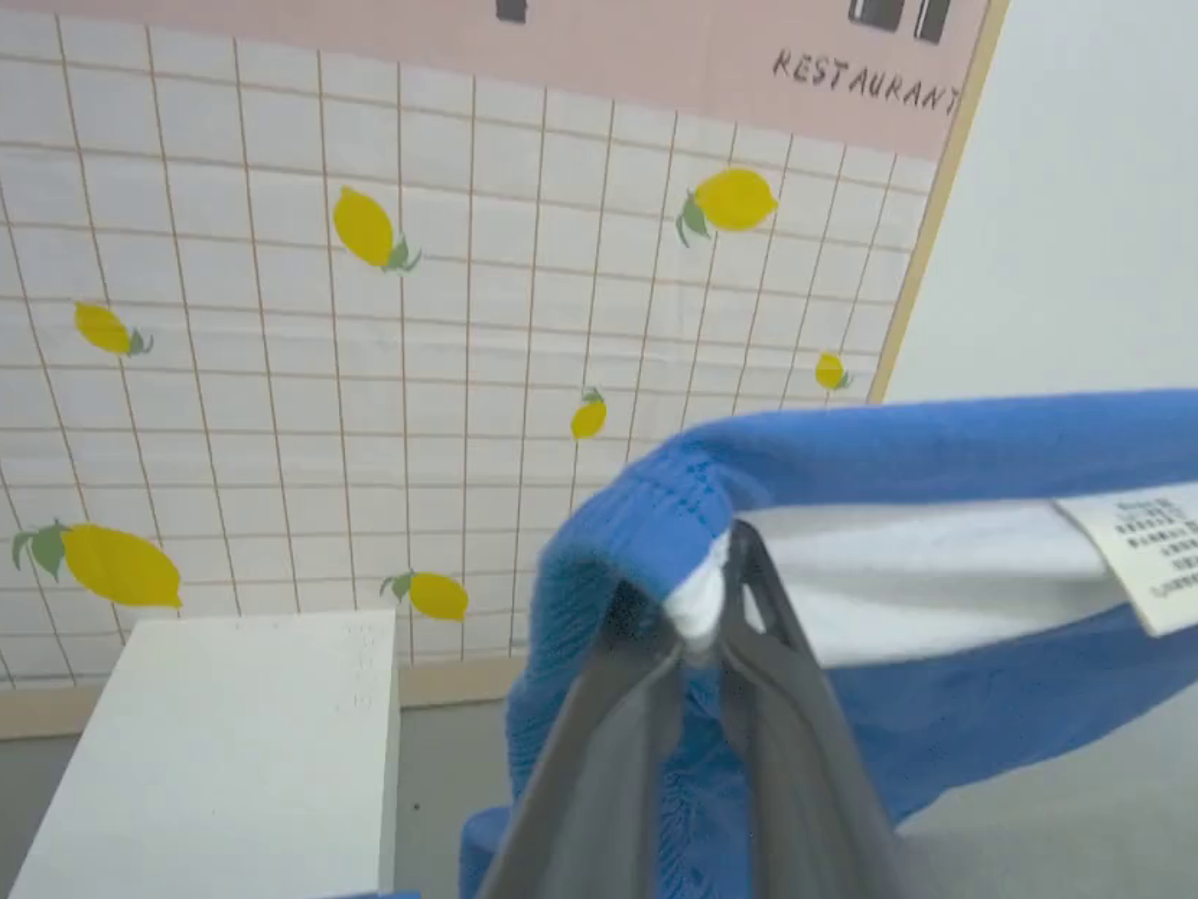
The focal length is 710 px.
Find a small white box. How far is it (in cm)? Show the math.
Location: (221, 813)
Opposite edges: (48, 810), (395, 794)
Size in pixels = √((395 − 48)² + (810 − 794)²) = 347 px
Real size ≈ 23.0 cm
Distance from the camera = focal length × real size / size in pixels = 710 × 23.0 / 347 = 47.1 cm
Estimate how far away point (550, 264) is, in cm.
55.5
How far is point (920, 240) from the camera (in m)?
0.643
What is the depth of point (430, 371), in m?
0.572
